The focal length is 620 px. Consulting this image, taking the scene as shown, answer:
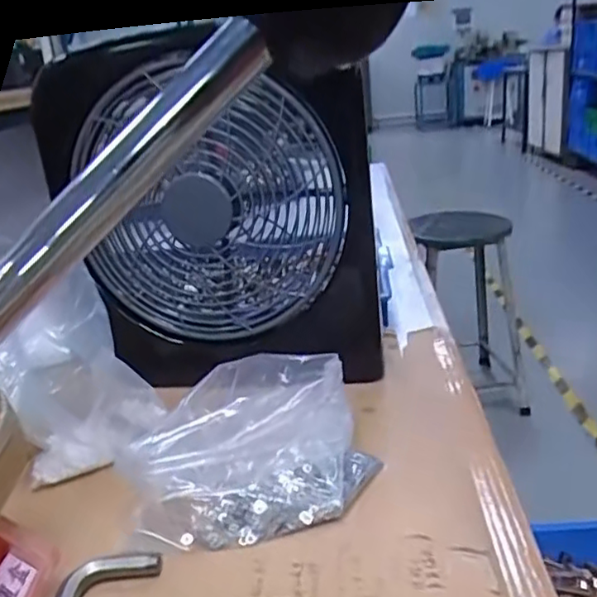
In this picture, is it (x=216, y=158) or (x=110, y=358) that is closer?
(x=110, y=358)

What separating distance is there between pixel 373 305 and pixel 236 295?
0.130 meters

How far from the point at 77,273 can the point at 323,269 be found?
0.704ft

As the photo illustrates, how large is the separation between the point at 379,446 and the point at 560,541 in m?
0.799

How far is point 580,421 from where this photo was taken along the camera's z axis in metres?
1.707

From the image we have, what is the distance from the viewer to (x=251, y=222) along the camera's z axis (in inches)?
21.90

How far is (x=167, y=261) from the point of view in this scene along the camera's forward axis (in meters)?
0.585

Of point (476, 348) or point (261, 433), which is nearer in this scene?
point (261, 433)

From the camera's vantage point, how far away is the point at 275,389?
488mm

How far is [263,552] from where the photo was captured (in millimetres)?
400

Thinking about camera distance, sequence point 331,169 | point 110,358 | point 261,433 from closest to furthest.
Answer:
1. point 261,433
2. point 110,358
3. point 331,169

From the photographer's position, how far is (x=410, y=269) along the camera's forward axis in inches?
34.80

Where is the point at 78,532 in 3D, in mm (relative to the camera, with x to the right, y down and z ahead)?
(-152, 161, 426)

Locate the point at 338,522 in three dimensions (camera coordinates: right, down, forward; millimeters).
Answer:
(27, 150, 414)

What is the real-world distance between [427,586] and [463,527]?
0.179 feet

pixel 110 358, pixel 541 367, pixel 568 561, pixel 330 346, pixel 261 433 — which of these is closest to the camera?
pixel 261 433

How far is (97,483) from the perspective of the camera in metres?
0.483

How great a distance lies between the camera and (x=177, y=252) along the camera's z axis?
579 mm

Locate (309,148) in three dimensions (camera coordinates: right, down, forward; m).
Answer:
(0.010, -0.129, 0.532)

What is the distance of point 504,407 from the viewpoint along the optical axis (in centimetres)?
178.8

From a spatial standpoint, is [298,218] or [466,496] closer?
[466,496]

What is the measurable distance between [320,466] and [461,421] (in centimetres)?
14.7

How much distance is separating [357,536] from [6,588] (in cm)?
20.8
